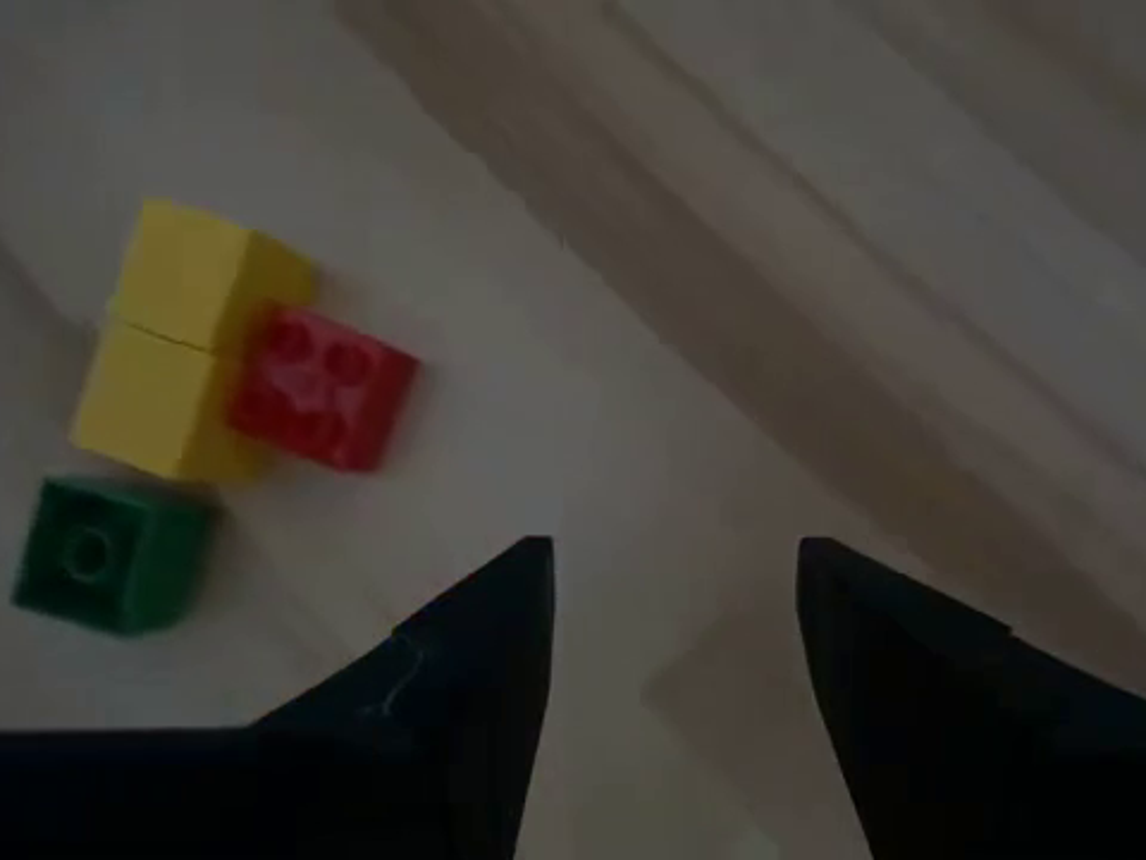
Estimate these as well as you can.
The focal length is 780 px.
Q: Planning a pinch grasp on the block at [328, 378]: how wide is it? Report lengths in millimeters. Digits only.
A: 36
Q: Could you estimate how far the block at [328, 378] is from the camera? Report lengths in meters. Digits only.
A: 0.179
